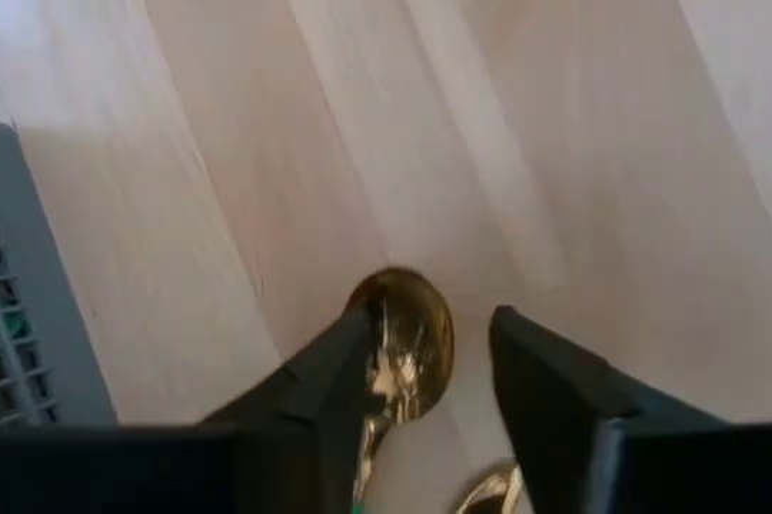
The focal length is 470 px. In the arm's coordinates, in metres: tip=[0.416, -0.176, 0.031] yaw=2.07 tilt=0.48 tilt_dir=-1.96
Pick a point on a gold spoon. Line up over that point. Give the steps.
Gold spoon: at (402, 340)
Where the gripper would land: (449, 319)
Offset right in the picture ≈ -0.012 m
Offset up in the picture ≈ -0.006 m
Picture right, in the arm's axes = (cos(yaw), sin(yaw)) = (cos(2.07), sin(2.07)) = (-0.479, 0.878)
Picture up, in the arm's axes = (-sin(yaw), cos(yaw)) = (-0.878, -0.479)
Move = offset right * picture right + offset up * picture up = -0.012 * (-0.479, 0.878) + (-0.006) * (-0.878, -0.479) = (0.011, -0.008) m
Goal = tip + move = (0.416, -0.176) + (0.011, -0.008) = (0.427, -0.184) m
Length of the move = sqrt(0.011^2 + (-0.008)^2) = 0.014 m
Lined up to begin with (within 0.02 m)? 0.014 < 0.02, so yes
